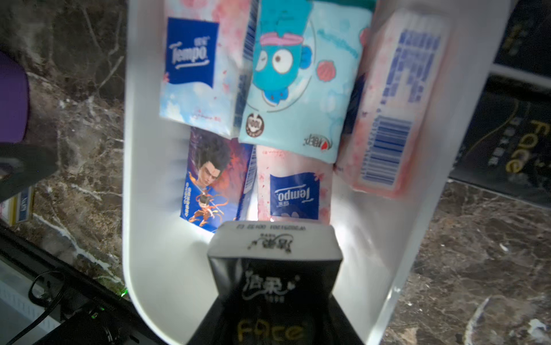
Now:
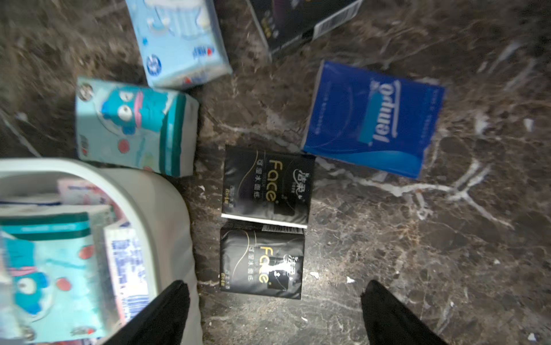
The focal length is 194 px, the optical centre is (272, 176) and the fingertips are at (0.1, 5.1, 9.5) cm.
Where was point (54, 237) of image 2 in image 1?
[339, 2]
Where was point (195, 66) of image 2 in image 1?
out of view
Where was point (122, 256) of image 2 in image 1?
[406, 56]
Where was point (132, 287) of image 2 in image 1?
[395, 106]
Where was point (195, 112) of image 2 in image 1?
out of view
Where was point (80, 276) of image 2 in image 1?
[348, 66]
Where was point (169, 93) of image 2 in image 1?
out of view
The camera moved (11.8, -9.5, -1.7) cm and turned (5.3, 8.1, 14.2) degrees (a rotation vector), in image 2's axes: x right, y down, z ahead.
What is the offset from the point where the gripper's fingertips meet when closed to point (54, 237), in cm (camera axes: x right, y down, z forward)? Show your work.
Same point in image 1: (339, 2)
Lens distortion: small
Without the rotation = (339, 2) rotated by (-5.3, -8.1, -14.2) degrees = (268, 29)
Shift in x = 268 - 54 = 214 px
Pixels from centre = 268 - 272 = -4 px
Depth = (focal length * move right - pixels from centre * move ahead) / shift = (194 * 11.8 - (-4) * (-1.7)) / 214 = (2289.2 - 6.8) / 214 = 2282.4 / 214 = 10.7 cm
Right of the camera: about -12.1 cm
Down from the camera: about 3.2 cm
Offset = (right, down, depth) - fingertips = (-12.1, 3.2, 10.7) - (0.1, 5.1, 9.5) = (-12.2, -1.9, 1.2) cm
Between the fingers? no
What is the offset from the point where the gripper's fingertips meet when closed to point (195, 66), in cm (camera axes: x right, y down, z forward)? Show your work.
Same point in image 1: out of view, so can't triangulate
Estimated depth: about 12.2 cm
Right of the camera: about -4.8 cm
Down from the camera: about -6.4 cm
Offset = (right, down, depth) - fingertips = (-4.8, -6.4, 12.2) - (0.1, 5.1, 9.5) = (-4.9, -11.5, 2.7) cm
Between the fingers? no
